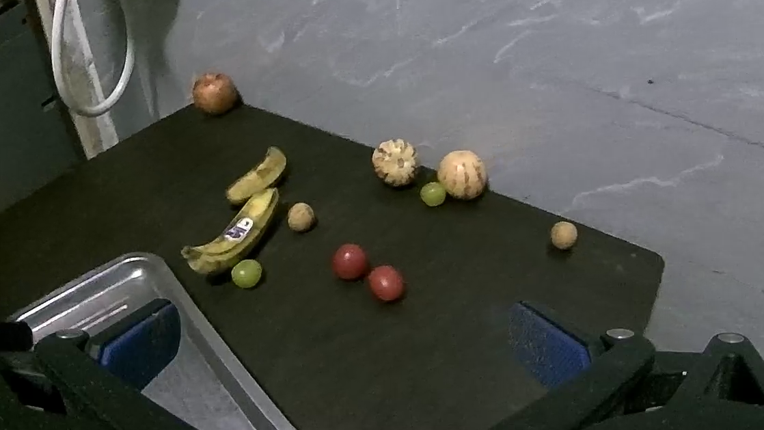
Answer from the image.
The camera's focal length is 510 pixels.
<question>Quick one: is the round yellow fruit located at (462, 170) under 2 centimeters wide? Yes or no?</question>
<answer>no</answer>
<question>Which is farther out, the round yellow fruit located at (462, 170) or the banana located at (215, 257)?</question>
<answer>the round yellow fruit</answer>
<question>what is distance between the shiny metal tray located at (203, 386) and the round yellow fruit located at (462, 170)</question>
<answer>32.6 centimeters</answer>
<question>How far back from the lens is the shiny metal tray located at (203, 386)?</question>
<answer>37.4 centimeters</answer>
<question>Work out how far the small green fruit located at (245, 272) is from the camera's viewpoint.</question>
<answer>45.4 centimeters</answer>
